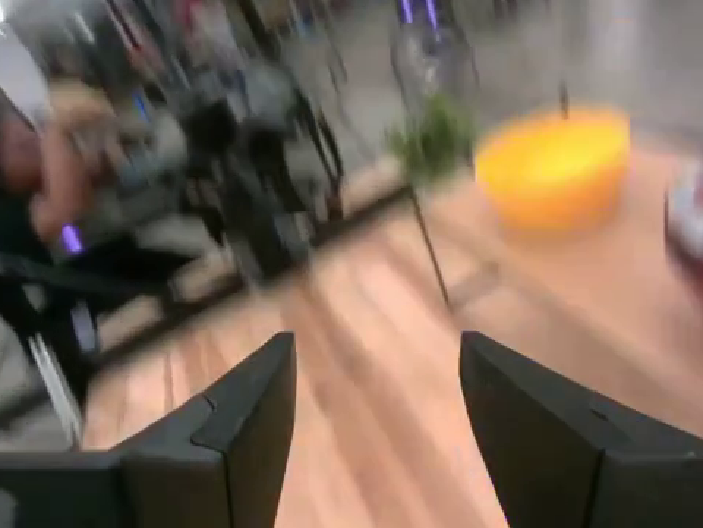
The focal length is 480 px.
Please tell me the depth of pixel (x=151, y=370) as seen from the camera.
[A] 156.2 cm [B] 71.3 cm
[B] 71.3 cm
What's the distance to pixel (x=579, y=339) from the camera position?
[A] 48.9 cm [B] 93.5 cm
[A] 48.9 cm
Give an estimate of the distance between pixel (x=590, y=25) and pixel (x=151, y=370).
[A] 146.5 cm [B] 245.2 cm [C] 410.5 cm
[C] 410.5 cm
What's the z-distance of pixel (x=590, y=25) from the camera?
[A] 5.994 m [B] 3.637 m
[B] 3.637 m
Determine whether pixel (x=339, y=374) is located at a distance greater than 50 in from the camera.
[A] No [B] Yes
[A] No
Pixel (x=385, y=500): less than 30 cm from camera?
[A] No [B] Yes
[A] No
